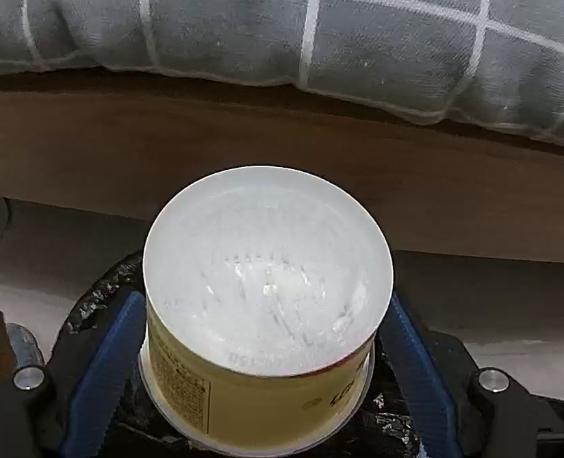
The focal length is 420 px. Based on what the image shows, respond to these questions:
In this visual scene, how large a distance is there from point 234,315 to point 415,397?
0.04 m

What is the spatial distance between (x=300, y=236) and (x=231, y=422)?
5.5 centimetres

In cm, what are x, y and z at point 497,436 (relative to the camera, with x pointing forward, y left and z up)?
(6.0, -3.7, -3.7)

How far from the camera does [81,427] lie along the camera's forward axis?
67mm

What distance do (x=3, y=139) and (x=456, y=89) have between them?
247 mm

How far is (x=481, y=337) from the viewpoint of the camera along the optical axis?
0.56 meters

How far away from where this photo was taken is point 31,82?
16.5 cm

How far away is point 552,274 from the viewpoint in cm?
59.5

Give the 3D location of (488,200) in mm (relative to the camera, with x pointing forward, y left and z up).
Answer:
(231, -123, 15)

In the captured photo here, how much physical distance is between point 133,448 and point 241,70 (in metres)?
0.35

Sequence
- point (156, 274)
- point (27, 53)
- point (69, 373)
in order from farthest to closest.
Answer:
point (27, 53) > point (156, 274) > point (69, 373)

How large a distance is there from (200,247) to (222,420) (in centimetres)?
4.9

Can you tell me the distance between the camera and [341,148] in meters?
0.20

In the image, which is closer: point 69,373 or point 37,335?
point 69,373

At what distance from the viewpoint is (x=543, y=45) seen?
0.342ft

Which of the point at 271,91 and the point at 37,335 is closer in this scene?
the point at 271,91

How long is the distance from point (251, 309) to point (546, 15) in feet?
0.40

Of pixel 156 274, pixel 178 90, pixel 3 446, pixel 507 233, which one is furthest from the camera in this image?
pixel 507 233

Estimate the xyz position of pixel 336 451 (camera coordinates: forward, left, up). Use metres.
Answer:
(0.342, -0.050, -0.202)

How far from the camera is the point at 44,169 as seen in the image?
0.26 m

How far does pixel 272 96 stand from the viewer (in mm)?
168

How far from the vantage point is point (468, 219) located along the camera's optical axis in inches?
10.27

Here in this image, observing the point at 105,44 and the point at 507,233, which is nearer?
the point at 105,44
